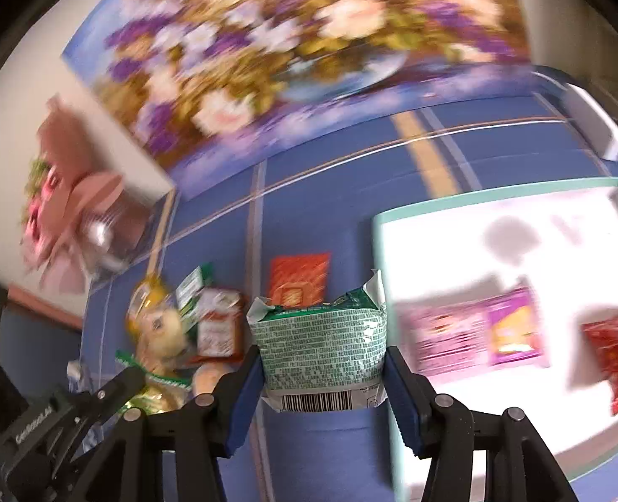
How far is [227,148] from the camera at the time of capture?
34.6 centimetres

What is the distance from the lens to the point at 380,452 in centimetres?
14.4

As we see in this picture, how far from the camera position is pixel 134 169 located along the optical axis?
1.391 feet

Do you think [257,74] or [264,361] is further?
[257,74]

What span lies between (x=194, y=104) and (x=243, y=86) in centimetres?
7.4

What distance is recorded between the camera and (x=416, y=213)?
0.197 meters

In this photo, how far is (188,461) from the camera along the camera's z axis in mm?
44

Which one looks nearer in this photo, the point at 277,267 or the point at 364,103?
the point at 277,267

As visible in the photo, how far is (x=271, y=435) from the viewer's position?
184 mm

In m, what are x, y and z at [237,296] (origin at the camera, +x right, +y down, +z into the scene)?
(-0.071, 0.044, 0.245)

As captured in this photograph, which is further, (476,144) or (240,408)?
(476,144)

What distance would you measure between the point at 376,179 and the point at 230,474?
34.6cm

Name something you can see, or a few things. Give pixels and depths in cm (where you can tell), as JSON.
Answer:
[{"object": "green-and-white printed packet", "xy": [320, 347], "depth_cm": 10.4}, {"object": "purple packet", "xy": [484, 330], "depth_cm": 12.3}, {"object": "pink flower bouquet", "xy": [65, 221]}, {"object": "flat red sachet", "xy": [299, 278], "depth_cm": 23.6}]

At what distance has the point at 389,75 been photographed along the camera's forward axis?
25.9cm

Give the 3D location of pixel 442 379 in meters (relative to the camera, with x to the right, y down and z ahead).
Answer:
(0.082, 0.078, 0.128)

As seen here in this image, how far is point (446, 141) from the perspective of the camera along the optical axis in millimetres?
244

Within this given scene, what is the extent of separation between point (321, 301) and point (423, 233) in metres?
0.106

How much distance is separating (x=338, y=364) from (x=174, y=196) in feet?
1.601
